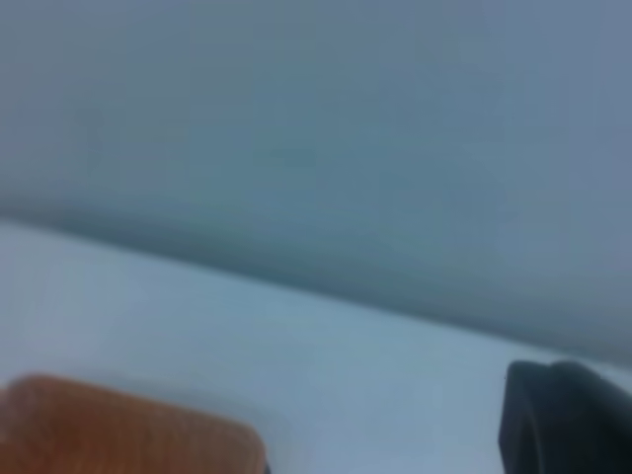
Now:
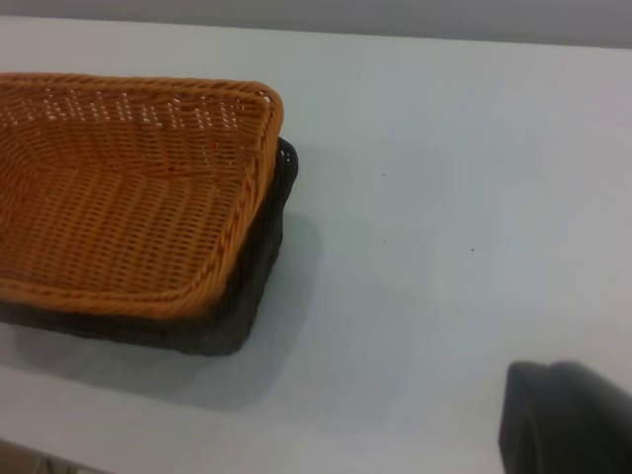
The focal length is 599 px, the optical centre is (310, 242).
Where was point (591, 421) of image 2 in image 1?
on the gripper
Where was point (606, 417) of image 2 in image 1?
on the gripper
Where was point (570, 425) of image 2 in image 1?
on the gripper
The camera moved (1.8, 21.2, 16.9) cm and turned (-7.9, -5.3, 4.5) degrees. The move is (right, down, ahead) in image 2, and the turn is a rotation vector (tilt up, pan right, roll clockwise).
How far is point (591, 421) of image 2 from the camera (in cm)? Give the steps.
In image 1: it moves with the camera, so can't triangulate
Depth: about 9.9 cm
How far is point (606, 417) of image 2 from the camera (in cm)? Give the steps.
In image 1: it moves with the camera, so can't triangulate
Depth: about 10.2 cm
